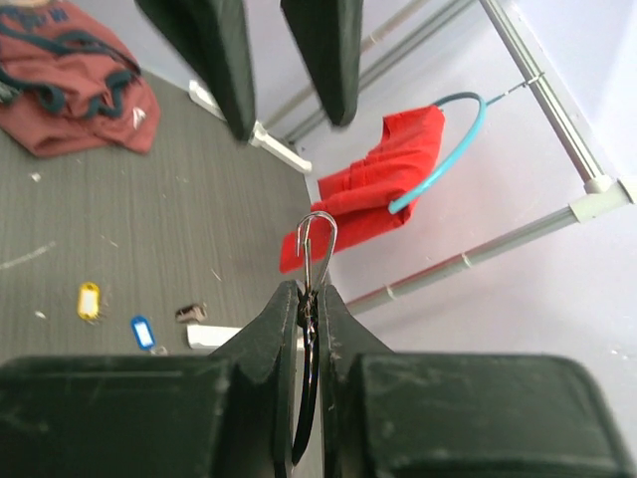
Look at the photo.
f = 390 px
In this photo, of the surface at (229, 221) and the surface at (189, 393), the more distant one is the surface at (229, 221).
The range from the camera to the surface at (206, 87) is 5.2 in.
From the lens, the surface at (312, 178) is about 41.1 in away.
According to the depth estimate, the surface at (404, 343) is 31.6 in from the camera.
